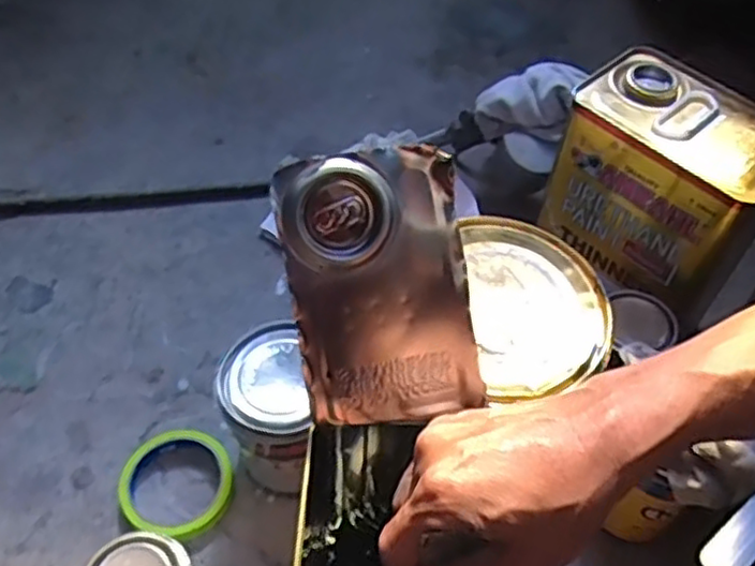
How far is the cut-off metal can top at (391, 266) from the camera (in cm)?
40.3
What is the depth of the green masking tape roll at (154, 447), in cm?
64.4
